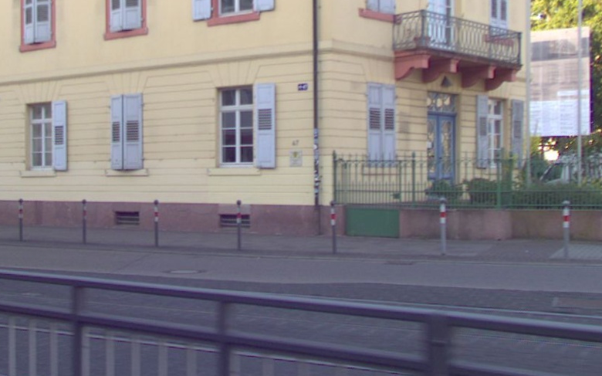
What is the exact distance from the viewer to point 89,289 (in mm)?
9458

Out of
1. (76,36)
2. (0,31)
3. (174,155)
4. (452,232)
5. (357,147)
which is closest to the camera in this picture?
(452,232)

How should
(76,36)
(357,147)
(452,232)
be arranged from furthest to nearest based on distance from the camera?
(76,36), (357,147), (452,232)

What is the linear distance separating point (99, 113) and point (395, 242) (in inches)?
372

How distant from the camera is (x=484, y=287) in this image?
10450 mm

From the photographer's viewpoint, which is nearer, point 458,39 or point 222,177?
point 222,177

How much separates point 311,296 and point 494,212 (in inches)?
339

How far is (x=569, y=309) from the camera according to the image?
8228 mm

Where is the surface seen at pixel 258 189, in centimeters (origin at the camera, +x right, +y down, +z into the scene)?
(-108, 4, 1915)

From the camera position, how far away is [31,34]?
2246 centimetres

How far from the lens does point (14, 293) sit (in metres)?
9.30

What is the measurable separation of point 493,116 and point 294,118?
7.72 metres

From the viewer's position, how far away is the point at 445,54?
20.0m

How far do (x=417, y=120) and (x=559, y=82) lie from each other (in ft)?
94.1

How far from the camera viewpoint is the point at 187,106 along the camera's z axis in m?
20.0

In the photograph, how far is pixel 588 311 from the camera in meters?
8.17

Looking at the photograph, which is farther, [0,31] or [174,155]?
[0,31]

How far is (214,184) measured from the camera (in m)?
19.7

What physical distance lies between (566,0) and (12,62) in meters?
39.8

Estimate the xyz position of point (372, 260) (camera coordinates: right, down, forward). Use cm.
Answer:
(124, 126, 1414)

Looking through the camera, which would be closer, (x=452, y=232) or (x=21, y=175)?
(x=452, y=232)

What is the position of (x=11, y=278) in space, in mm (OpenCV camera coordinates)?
(-4180, 1275, 10725)

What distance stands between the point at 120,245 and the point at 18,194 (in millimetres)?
7450
